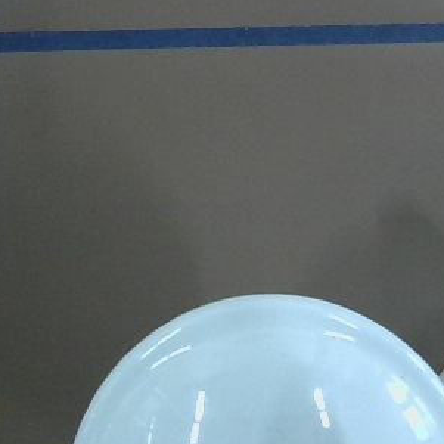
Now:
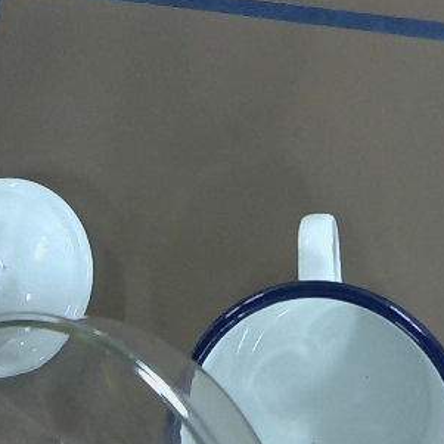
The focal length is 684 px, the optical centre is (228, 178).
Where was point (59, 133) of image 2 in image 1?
[114, 221]
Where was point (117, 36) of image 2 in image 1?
[159, 91]
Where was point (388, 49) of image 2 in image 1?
out of view
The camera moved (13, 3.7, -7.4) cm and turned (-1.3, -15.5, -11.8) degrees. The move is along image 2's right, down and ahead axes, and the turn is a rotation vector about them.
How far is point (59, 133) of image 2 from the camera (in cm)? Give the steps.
Same point in image 1: (114, 221)
Lens distortion: small
Corrected for the turn = (114, 221) rotated by (1.3, 15.5, 11.8) degrees = (294, 200)
Parallax in x = 294 - 59 = 235 px
Pixels from centre = 294 - 228 = 66 px
Depth = (focal length · move right - pixels from centre · move ahead) / parallax = (684 · 13 - 66 · (-7.4)) / 235 = (8892 - (-488.4)) / 235 = 9380.4 / 235 = 39.9 cm
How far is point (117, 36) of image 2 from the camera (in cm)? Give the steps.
Same point in image 1: (159, 91)
Lens distortion: small
Corrected for the turn = (159, 91) rotated by (1.3, 15.5, 11.8) degrees = (366, 81)
Parallax in x = 366 - 117 = 249 px
Pixels from centre = 366 - 228 = 138 px
Depth = (focal length · move right - pixels from centre · move ahead) / parallax = (684 · 13 - 138 · (-7.4)) / 249 = (8892 - (-1021.2)) / 249 = 9913.2 / 249 = 39.8 cm
